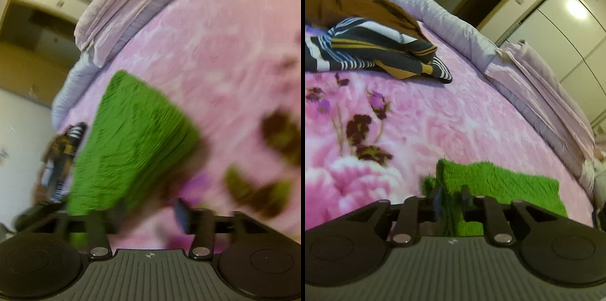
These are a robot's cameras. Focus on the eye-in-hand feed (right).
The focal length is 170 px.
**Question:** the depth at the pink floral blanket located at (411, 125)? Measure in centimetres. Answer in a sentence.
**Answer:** The z-distance from the camera to the pink floral blanket located at (411, 125) is 23.2 cm.

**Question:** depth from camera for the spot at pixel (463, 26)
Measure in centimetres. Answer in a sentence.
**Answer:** The camera is separated from the spot at pixel (463, 26) by 63.1 cm.

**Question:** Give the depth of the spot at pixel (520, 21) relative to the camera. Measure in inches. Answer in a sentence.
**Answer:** The camera is separated from the spot at pixel (520, 21) by 62.1 in.

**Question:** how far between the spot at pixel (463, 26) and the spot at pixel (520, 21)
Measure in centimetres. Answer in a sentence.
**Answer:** The real-world distance between the spot at pixel (463, 26) and the spot at pixel (520, 21) is approximately 160.5 cm.

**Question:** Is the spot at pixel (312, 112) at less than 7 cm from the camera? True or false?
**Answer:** False.

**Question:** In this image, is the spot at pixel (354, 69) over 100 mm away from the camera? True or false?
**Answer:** True.

